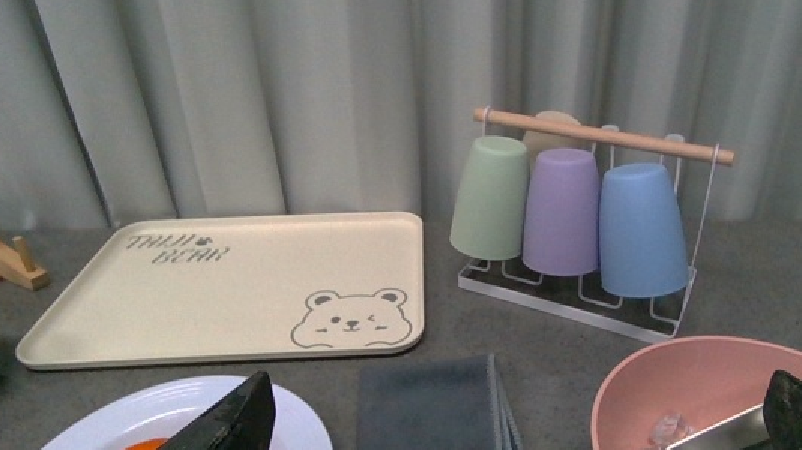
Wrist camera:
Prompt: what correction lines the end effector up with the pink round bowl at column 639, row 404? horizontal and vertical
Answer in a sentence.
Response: Lining the jaws up with the pink round bowl at column 639, row 404 requires a translation of 0.116 metres right and 0.228 metres down.

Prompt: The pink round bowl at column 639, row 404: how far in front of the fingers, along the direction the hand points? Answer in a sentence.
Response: To be level with the pink round bowl at column 639, row 404, the gripper must still advance 0.230 metres.

